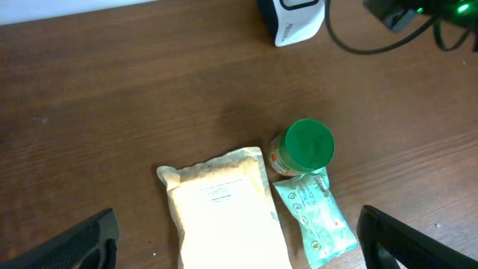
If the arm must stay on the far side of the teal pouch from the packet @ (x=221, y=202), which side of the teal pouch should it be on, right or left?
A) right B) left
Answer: A
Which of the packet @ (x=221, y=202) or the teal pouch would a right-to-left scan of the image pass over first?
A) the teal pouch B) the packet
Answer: A
